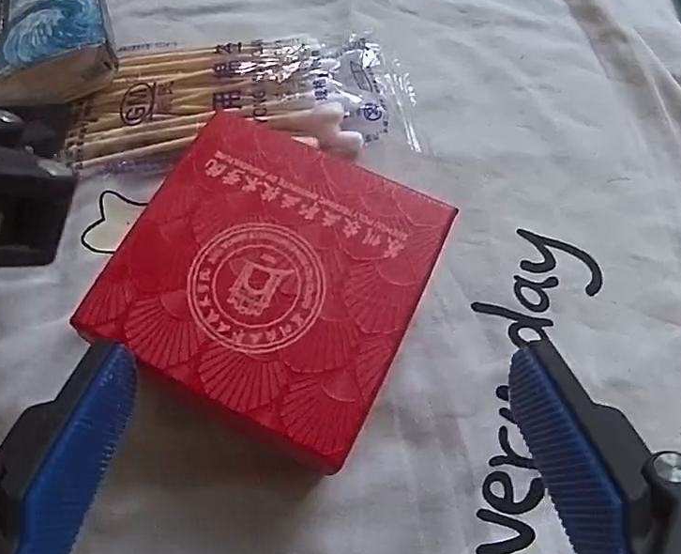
Give the depth of the spot at pixel x=432, y=282 relative to the camera. (in metres) Digits only.

0.173

What depth would a depth sensor at the camera report for the spot at pixel x=17, y=238 in metres? Digits only.

0.101

Could you figure out which of the spot at pixel x=88, y=84 and the spot at pixel x=594, y=460 is farther away?

spot at pixel x=88, y=84

Please give distance of the spot at pixel x=126, y=130 from the spot at pixel x=17, y=238. (in metres) Digits only.

0.084

